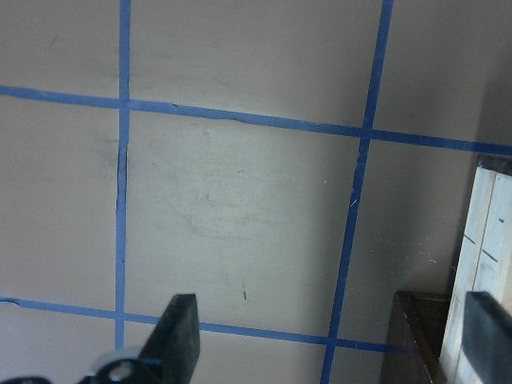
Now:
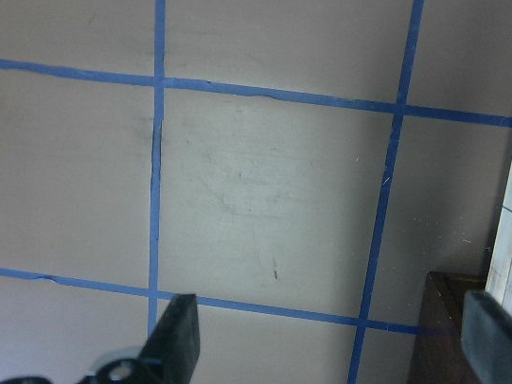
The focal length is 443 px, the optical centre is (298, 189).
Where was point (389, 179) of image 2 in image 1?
[356, 201]
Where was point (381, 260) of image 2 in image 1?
[350, 280]
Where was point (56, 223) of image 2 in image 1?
[18, 246]
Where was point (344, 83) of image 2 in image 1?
[312, 107]
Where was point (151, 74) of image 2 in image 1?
[116, 96]
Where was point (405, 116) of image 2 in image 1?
[372, 140]
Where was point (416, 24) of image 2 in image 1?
[382, 50]
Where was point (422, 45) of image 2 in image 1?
[388, 71]
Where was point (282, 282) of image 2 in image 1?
[251, 303]
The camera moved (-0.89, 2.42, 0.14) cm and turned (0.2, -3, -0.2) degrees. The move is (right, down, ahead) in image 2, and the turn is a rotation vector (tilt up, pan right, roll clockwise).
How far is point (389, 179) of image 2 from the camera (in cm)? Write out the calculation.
Same point in image 1: (356, 201)
Lens distortion: small
With the camera's turn undone = (356, 201) rotated by (-0.2, 3, 0.2) degrees = (380, 203)
Parallax in y = 203 - 179 = 24 px
Pixels from centre = 203 - 189 = 14 px
Depth = (focal length * move down - pixels from centre * move ahead) / parallax = (443 * 2.42 - 14 * 0.14) / 24 = (1072.06 - 1.96) / 24 = 1070.1 / 24 = 44.6 cm
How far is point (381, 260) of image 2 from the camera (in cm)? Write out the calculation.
Same point in image 1: (350, 280)
Lens distortion: small
With the camera's turn undone = (350, 280) rotated by (-0.2, 3, 0.2) degrees = (373, 283)
Parallax in y = 283 - 260 = 23 px
Pixels from centre = 283 - 189 = 94 px
Depth = (focal length * move down - pixels from centre * move ahead) / parallax = (443 * 2.42 - 94 * 0.14) / 23 = (1072.06 - 13.16) / 23 = 1058.9 / 23 = 46.0 cm
